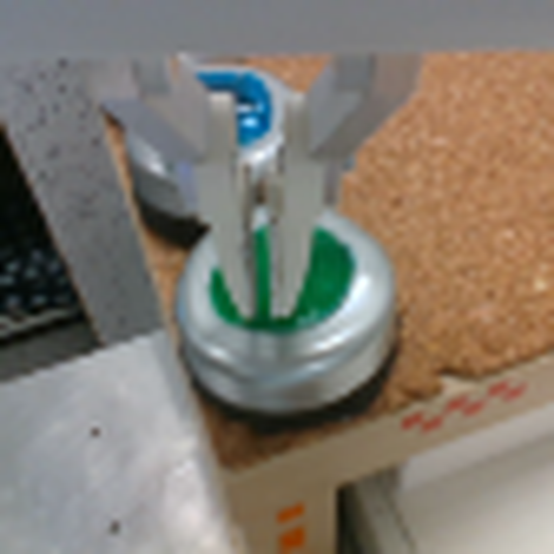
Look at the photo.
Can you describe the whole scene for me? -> A pale two-fingered gripper reaches down onto a round silver object with a green top, and a similar one with a blue top sits behind it. They rest near the edge of a brown, cork-like surface. Grey metallic surfaces are visible on the left, and there are small red and orange marks along the front edge.
Estimate the true distance between the blue button near (260,95) and the green light switch near (333,273). Round it. -> 3 in
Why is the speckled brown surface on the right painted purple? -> It isn't purple; it's a brown, cork-like surface.
The blue button near (260,95) is how far from the camera? Round it. -> Around 10 in.
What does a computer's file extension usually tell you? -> It usually tells you what type of file it is, such as an image or a text document.
Compute the norm of the vector from the spot at (36,464) to the spot at (102,207). Round it. -> Approximately 27 in.
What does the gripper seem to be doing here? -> Pressing a round button.
How far does the spot at (62,240) lie from the point of view of this shot? Round it. -> Around 52 in.
